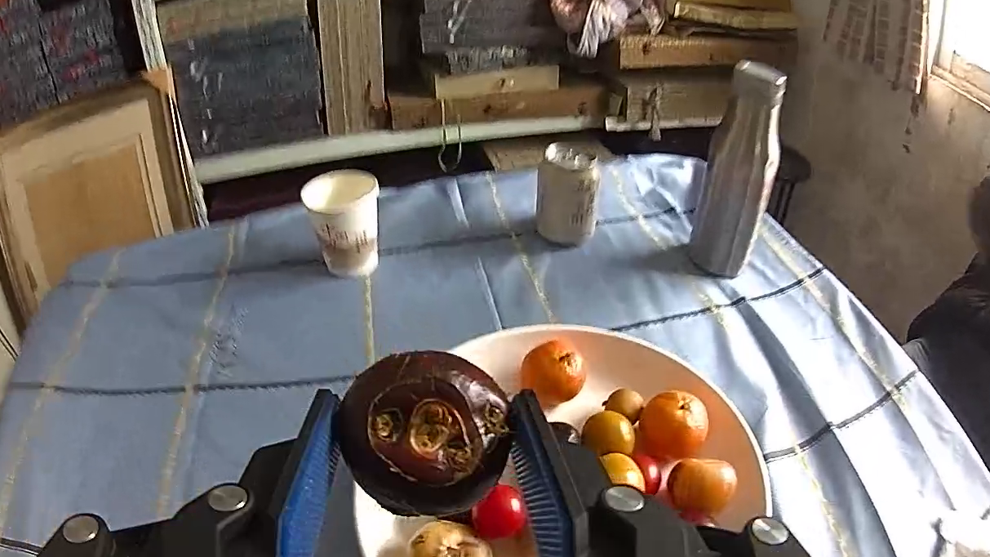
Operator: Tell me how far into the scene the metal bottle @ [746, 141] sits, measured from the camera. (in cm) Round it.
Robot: Approx. 38 cm.
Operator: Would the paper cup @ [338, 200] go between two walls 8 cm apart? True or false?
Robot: True.
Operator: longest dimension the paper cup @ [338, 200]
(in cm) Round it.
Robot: Approx. 10 cm.
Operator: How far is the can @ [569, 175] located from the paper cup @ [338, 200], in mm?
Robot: Approx. 222 mm.
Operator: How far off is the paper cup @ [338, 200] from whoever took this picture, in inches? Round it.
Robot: Approx. 18 in.
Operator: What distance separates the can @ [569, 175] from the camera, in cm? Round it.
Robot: Approx. 46 cm.
